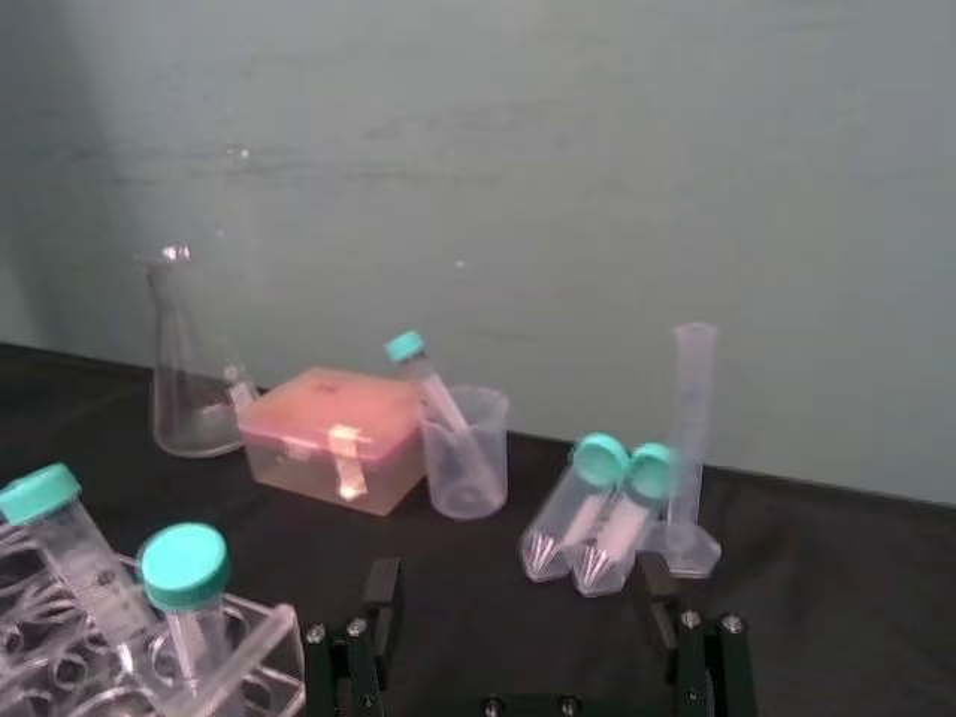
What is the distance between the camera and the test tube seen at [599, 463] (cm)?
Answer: 39.1
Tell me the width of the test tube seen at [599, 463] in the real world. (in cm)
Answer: 3.1
